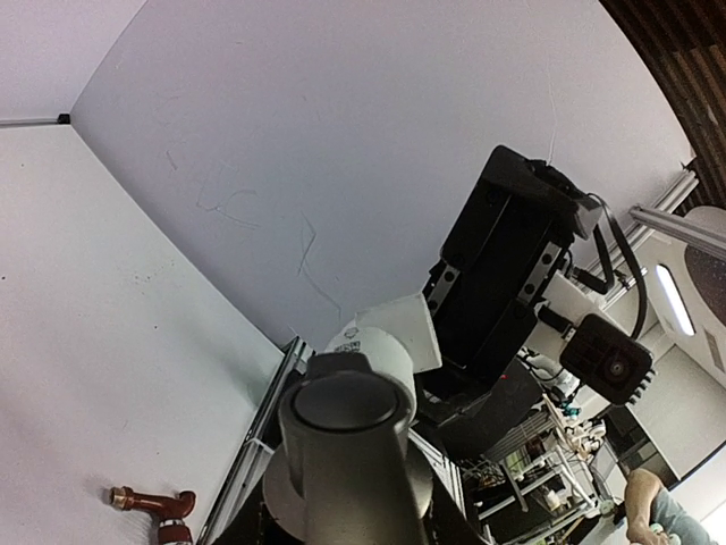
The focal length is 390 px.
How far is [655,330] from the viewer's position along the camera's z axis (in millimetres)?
4129

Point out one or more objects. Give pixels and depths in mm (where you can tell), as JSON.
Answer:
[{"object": "fitting", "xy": [386, 341]}, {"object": "faucet end-on", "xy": [174, 505], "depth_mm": 339}]

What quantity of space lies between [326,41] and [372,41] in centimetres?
8.4

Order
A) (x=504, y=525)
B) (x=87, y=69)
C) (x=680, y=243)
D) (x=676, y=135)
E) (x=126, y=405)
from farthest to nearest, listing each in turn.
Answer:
(x=680, y=243), (x=504, y=525), (x=87, y=69), (x=676, y=135), (x=126, y=405)

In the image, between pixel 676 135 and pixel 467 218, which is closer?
pixel 467 218

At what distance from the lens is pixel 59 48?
0.510 metres

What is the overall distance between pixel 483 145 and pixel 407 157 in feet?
0.458

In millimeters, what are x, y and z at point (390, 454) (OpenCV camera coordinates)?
(6, 30, 57)

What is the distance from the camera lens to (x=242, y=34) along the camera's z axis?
627 mm

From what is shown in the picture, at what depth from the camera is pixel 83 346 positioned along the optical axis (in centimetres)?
40.8

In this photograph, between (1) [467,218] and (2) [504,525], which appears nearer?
(1) [467,218]

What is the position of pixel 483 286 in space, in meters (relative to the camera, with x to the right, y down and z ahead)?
(0.074, 0.012, 0.211)

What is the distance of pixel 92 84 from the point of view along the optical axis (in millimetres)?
661

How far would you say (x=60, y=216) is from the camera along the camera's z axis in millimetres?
504

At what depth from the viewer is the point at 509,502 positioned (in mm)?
1481

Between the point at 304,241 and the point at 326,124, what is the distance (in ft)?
0.731

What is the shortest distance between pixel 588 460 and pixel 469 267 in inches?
101.99

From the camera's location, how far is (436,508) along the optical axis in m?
0.068
